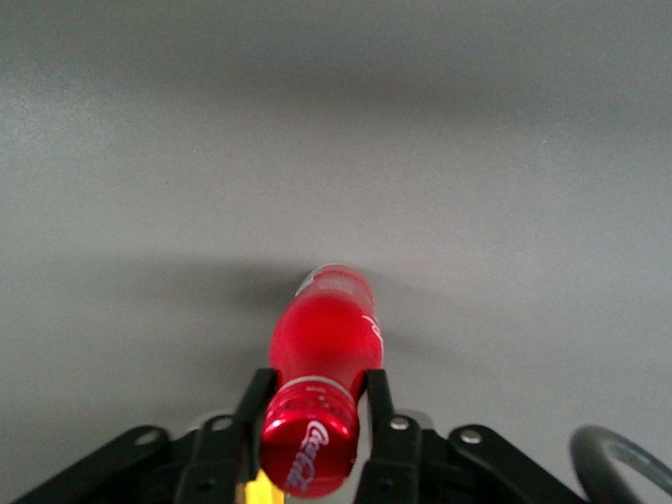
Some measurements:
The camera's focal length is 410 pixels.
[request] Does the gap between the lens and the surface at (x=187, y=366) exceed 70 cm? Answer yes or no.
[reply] No.
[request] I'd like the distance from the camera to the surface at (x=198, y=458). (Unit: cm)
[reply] 9.1 cm.
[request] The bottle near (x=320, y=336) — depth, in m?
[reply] 0.151 m.
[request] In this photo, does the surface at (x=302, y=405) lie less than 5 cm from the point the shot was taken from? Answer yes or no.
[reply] No.
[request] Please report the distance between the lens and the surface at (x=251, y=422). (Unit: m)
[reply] 0.117 m.
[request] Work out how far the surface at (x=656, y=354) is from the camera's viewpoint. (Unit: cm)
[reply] 29.0 cm.
